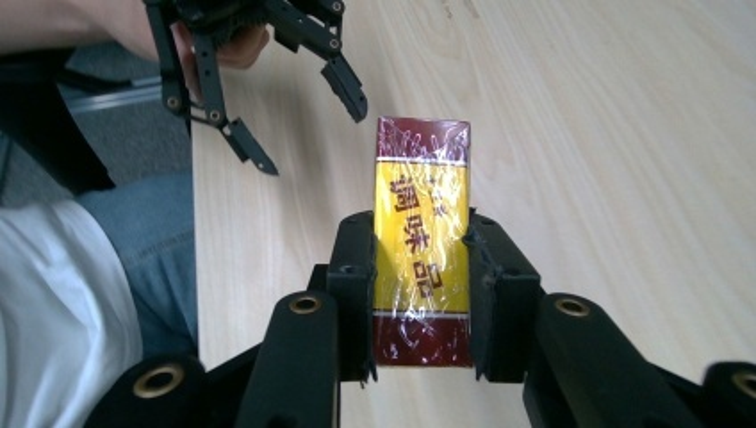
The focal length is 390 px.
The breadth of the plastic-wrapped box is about 2.0 cm.
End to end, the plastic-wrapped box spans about 6.3 cm.
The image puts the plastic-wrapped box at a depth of 9.1 cm.
